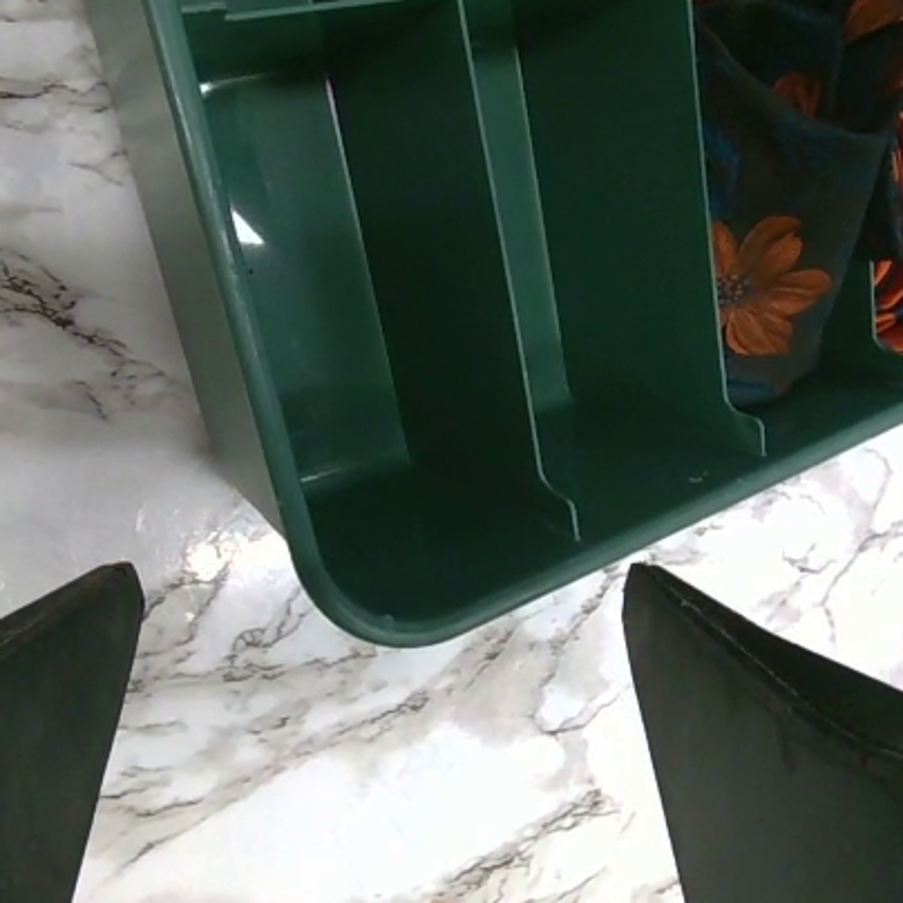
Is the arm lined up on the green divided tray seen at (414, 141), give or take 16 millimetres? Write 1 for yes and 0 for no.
0
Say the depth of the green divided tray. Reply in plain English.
Looking through the camera, the green divided tray is about 194 millimetres away.
